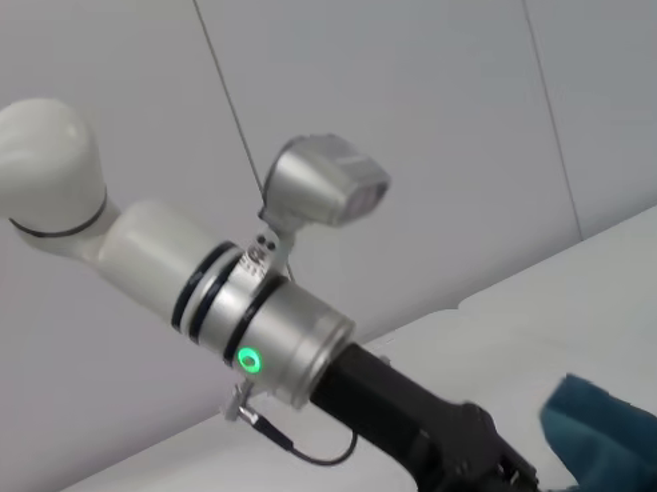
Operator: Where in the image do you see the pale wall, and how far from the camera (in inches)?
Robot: column 417, row 68, 36.5 inches
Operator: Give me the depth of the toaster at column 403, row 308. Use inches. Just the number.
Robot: Not found
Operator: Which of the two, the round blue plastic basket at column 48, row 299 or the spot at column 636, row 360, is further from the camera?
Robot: Can't see any round blue plastic basket
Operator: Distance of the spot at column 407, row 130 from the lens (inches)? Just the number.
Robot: 37.0
